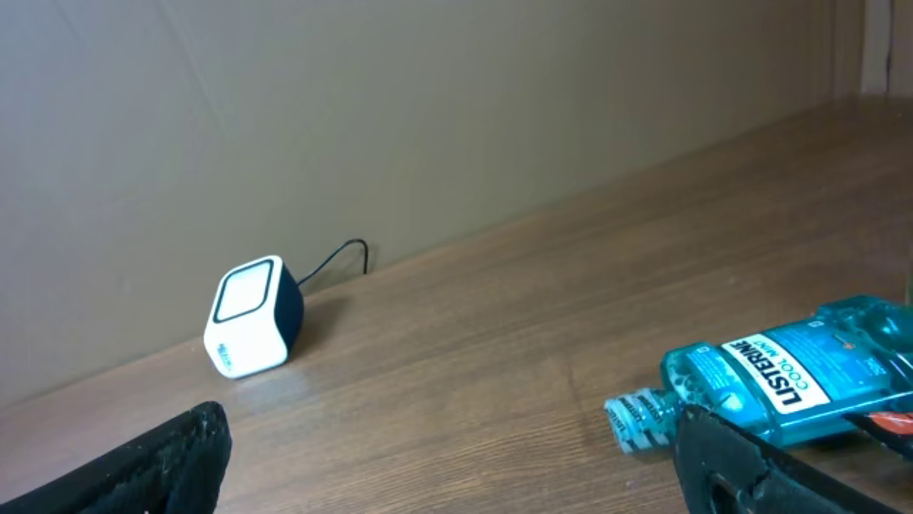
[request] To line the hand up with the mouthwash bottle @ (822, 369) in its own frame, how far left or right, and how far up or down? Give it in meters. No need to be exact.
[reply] It's 0.19 m right and 0.08 m down in the gripper's frame.
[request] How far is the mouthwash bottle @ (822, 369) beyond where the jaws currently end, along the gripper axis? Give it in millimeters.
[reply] 119 mm or so.
